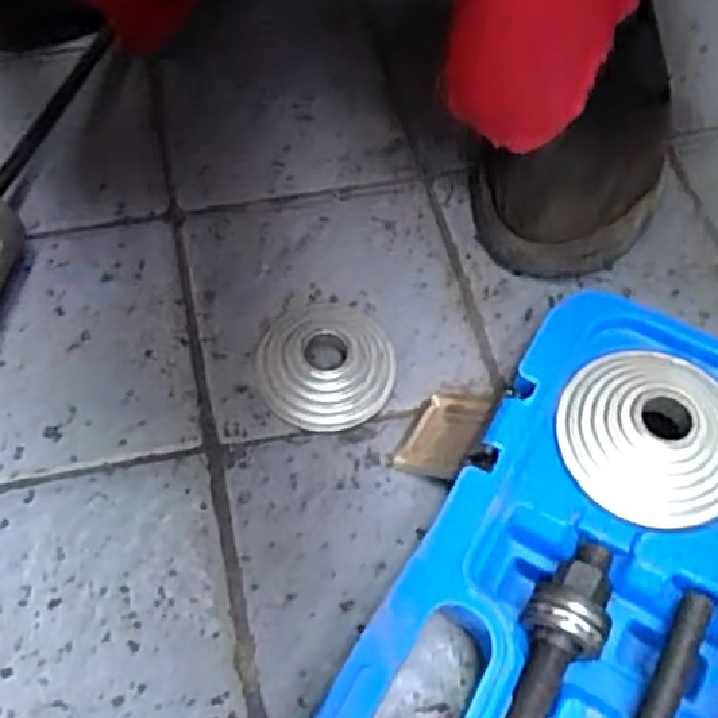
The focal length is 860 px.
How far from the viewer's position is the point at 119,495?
423 millimetres

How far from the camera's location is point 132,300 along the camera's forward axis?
48.1cm

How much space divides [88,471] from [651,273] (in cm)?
33.2

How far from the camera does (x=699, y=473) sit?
1.288 feet

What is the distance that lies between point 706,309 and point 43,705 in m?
0.397

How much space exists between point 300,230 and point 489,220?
11.0cm

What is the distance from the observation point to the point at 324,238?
20.00 inches

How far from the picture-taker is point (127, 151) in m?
0.532

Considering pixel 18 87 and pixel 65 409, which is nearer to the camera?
pixel 65 409

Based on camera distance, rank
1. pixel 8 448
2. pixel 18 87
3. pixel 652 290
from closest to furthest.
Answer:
pixel 8 448
pixel 652 290
pixel 18 87

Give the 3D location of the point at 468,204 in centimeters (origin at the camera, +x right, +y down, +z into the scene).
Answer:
(6.6, -9.3, 52.3)

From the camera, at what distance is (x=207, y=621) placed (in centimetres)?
39.9

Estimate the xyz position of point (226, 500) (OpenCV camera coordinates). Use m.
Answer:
(-0.067, 0.071, 0.428)

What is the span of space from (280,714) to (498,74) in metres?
0.295

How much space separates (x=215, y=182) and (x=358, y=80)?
129 mm

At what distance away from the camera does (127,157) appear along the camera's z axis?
0.530 metres

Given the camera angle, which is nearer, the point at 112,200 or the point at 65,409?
the point at 65,409

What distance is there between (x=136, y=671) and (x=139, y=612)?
1.04 inches

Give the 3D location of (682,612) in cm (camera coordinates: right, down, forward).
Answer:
(13.6, 10.7, 36.9)

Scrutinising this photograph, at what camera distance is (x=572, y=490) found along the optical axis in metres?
0.388

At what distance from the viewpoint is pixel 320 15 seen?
0.612m

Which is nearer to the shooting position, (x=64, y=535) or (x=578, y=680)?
(x=578, y=680)

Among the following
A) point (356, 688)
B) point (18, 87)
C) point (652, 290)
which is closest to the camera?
point (356, 688)
